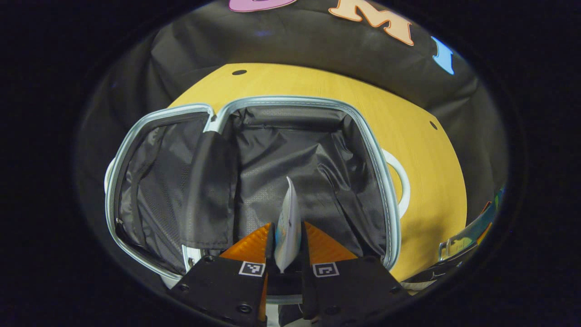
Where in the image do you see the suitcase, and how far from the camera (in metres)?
(254, 105), 0.215 metres

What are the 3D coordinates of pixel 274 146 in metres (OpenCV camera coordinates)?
(-0.025, -0.039, 0.244)

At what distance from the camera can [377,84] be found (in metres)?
0.439

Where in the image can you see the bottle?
(472, 232)

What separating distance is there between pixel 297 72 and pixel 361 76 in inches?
10.23

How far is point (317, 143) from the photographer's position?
25.3 centimetres

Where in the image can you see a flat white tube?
(289, 218)

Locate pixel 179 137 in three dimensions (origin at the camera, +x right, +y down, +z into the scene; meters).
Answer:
(-0.191, -0.056, 0.195)

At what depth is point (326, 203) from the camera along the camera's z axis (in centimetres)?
20.5

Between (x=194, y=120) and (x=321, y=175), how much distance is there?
25.1 centimetres

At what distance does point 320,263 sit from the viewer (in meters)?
0.065

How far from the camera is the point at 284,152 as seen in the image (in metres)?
0.239

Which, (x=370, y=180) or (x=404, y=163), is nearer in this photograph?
(x=370, y=180)

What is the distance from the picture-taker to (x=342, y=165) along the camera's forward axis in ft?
0.783

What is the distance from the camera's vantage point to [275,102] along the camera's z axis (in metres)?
0.215

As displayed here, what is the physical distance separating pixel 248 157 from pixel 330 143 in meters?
0.147

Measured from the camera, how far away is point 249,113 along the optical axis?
0.225 meters

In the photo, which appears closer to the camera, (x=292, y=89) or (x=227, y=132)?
(x=227, y=132)

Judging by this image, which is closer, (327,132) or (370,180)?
(370,180)

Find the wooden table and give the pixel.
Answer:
(422, 150)

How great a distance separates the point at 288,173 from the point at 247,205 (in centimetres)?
8.2
